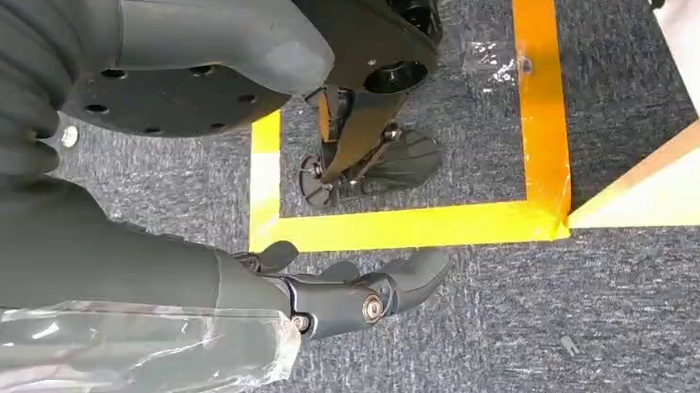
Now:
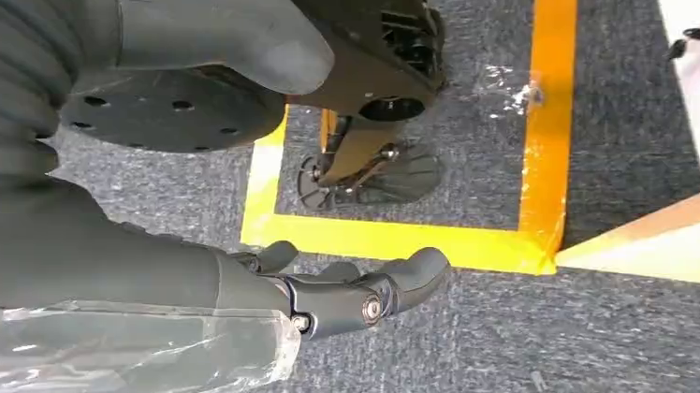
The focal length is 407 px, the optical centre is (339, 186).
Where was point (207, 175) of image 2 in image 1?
[207, 189]
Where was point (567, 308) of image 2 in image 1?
[586, 269]
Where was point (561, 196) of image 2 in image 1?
[564, 160]
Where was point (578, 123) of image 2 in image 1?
[570, 87]
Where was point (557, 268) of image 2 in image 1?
[570, 230]
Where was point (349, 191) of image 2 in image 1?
[353, 183]
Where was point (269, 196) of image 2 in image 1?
[272, 201]
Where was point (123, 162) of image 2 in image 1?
[121, 188]
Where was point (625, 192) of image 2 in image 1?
[626, 146]
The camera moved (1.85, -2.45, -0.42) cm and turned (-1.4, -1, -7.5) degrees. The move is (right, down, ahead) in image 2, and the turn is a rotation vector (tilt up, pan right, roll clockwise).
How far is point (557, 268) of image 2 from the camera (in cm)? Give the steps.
Same point in image 1: (570, 230)
Lens distortion: small
Corrected for the turn = (570, 230) rotated by (1.4, 1, 7.5) degrees = (572, 251)
Disparity in y = 251 - 268 = -17 px
Pixels from centre = 251 - 186 = 65 px
Depth = (focal length * move down - pixels from centre * move ahead) / disparity = (407 * (-2.45) - 65 * (-0.42)) / (-17) = (-997.15 - (-27.3)) / (-17) = -969.85 / (-17) = 57.1 cm
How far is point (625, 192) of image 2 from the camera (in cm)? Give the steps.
Same point in image 1: (626, 146)
Lens distortion: small
Corrected for the turn = (626, 146) rotated by (1.4, 1, 7.5) degrees = (641, 174)
Disparity in y = 174 - 192 = -18 px
Pixels from centre = 174 - 186 = -12 px
Depth = (focal length * move down - pixels from centre * move ahead) / disparity = (407 * (-2.45) - (-12) * (-0.42)) / (-18) = (-997.15 - 5.04) / (-18) = -1002.19 / (-18) = 55.7 cm
